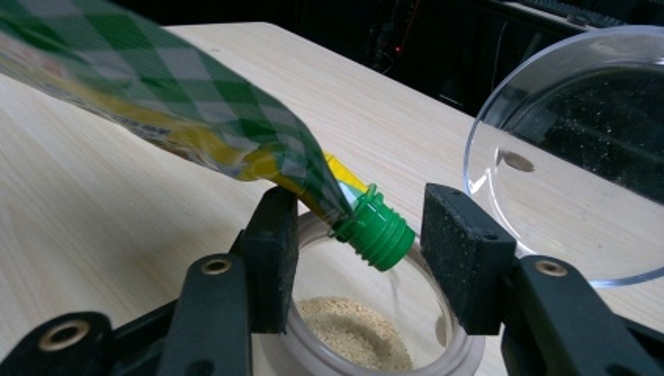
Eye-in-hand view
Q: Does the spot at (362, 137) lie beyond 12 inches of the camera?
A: Yep
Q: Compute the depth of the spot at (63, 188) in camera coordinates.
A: 24.1 centimeters
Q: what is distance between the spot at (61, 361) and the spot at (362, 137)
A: 37.3 centimeters
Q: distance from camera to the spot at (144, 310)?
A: 18.8 centimeters
